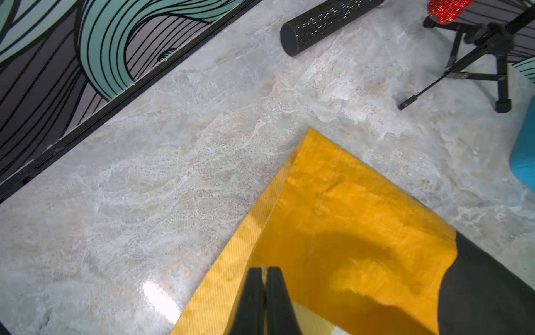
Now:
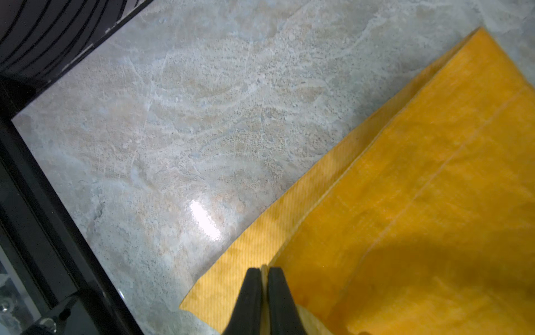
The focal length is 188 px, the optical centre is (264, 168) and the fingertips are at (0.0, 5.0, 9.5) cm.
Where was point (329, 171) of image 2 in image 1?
[251, 224]
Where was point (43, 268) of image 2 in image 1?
out of view
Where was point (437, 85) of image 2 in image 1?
[303, 152]
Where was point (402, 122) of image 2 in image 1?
[295, 173]
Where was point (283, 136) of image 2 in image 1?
[213, 208]
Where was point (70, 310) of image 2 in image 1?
out of view
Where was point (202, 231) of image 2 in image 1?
[155, 304]
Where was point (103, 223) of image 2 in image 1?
[51, 330]
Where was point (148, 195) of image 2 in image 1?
[100, 286]
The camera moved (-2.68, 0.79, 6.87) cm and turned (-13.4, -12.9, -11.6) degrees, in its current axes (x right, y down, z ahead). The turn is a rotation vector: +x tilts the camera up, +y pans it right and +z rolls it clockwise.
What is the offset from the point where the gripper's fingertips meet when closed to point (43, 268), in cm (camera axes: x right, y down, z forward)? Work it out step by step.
Same point in image 1: out of view, so can't triangulate
Depth by eye ≈ 16.0 cm
Right of the camera ≈ -19.0 cm
Down from the camera ≈ 8.0 cm
From the fingertips = (right, down, depth) − fingertips = (-19.0, 8.0, 16.0) − (0.0, 5.0, 9.5) = (-19.0, 3.0, 6.5) cm
Would the fingertips close on that exact spot? no
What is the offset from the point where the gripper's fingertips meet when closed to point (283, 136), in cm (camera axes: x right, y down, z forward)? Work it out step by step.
Same point in image 1: (213, 208)
Lens distortion: small
With the camera's turn undone = (213, 208) rotated by (13.4, 12.9, 11.6) degrees = (255, 157)
Parallax in x = 255 − 283 = -28 px
Pixels from centre = 255 − 264 = -9 px
Depth = (focal length × move right − pixels from centre × move ahead) ÷ parallax = (188 × (-2.68) − (-9) × 6.87) ÷ (-28) = (-503.84 − (-61.83)) ÷ (-28) = -442.01 ÷ (-28) = 15.8 cm
Right of the camera ≈ 1.6 cm
Down from the camera ≈ -2.5 cm
From the fingertips = (right, down, depth) − fingertips = (1.6, -2.5, 15.8) − (0.0, 5.0, 9.5) = (1.6, -7.5, 6.3) cm
Would the fingertips close on that exact spot? no
